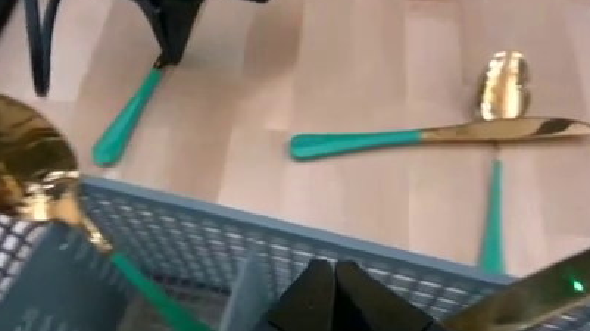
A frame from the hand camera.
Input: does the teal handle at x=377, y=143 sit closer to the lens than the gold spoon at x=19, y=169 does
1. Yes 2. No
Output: 2
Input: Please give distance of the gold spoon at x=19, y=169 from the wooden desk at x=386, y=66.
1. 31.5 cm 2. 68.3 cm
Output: 1
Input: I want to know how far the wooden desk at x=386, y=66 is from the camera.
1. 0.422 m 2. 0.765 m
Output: 1
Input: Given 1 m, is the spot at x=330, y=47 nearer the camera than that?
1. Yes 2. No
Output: 1
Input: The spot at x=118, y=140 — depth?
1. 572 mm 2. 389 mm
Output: 2
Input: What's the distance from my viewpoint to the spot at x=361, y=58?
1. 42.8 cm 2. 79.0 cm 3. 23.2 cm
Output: 1
